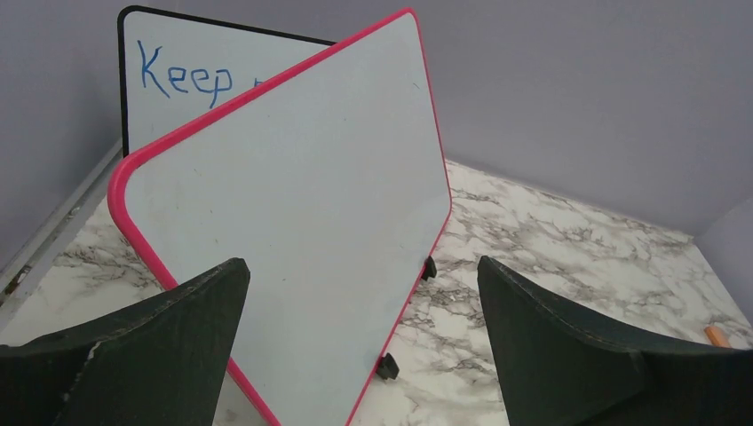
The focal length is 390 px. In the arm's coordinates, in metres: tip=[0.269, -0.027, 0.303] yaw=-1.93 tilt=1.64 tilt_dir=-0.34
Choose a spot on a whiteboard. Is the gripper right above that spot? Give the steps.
Whiteboard: pixel (294, 184)
Going straight down, the gripper lands at: (284, 413)
Error right in the image ≈ -0.029 m (measured in the arm's xy plane; from this camera angle, the point appears right of the landing spot)
Error up in the image ≈ 0.123 m
Image right, in the arm's axes = (cos(yaw), sin(yaw)) = (cos(-1.93), sin(-1.93)) = (-0.352, -0.936)
Image up, in the arm's axes = (-sin(yaw), cos(yaw)) = (0.936, -0.352)
Move = error right × image right + error up × image up = -0.029 × (-0.352, -0.936) + 0.123 × (0.936, -0.352) = (0.125, -0.016) m
Goal = tip + move = (0.269, -0.027) + (0.125, -0.016) = (0.394, -0.043) m
Length of the move = √(0.125² + (-0.016)²) = 0.126 m
Lined up (within 0.02 m)? 0.126 ≥ 0.02, so no
